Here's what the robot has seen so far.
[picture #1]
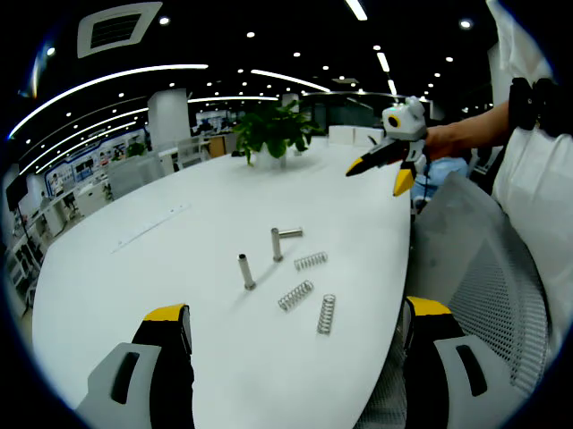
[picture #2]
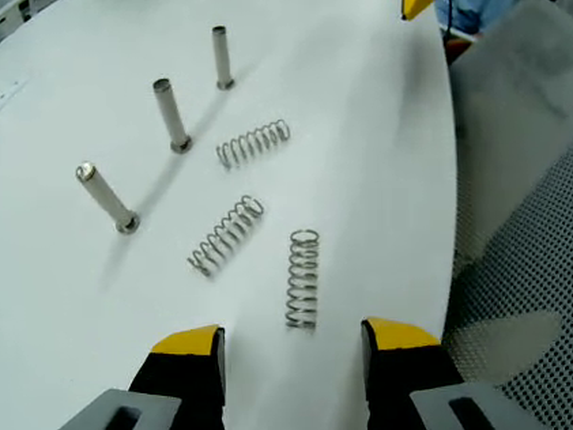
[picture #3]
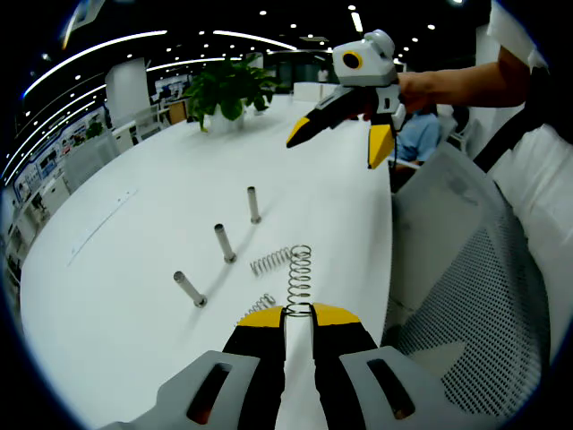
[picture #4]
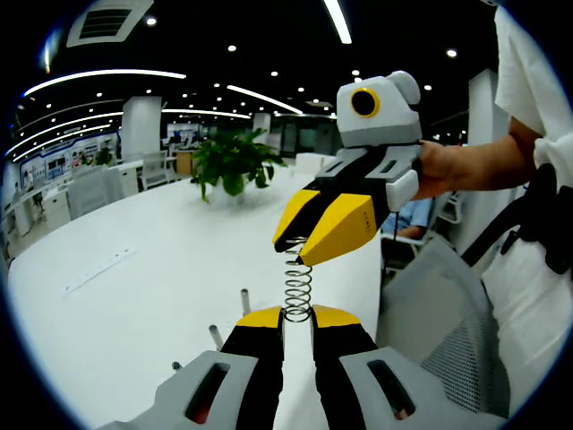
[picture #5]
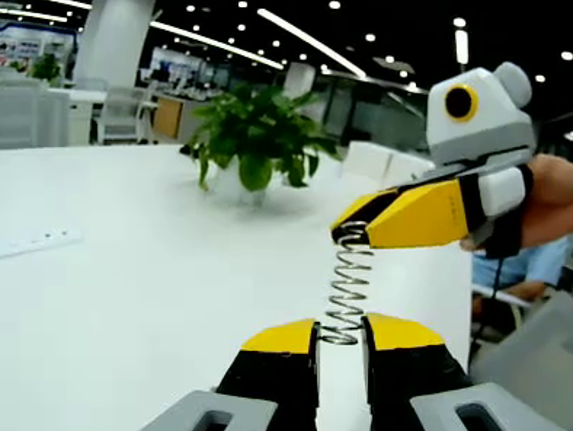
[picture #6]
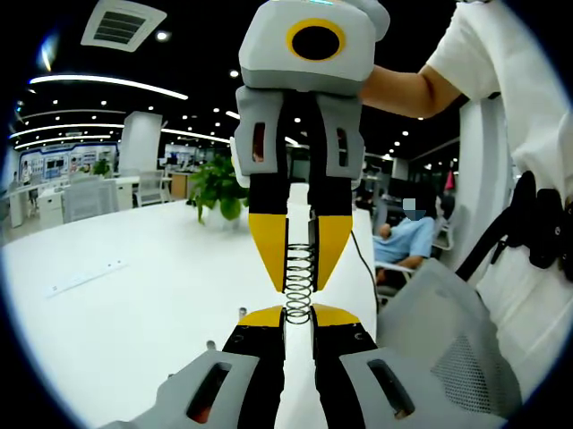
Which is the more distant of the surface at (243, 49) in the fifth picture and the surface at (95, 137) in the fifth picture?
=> The surface at (243, 49) in the fifth picture is the farther one.
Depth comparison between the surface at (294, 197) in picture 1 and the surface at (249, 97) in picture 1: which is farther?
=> The surface at (249, 97) in picture 1 is further.
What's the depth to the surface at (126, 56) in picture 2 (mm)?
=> I'd say 277 mm.
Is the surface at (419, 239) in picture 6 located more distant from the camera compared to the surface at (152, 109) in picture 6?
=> nope
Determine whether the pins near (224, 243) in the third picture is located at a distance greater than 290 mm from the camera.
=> nope
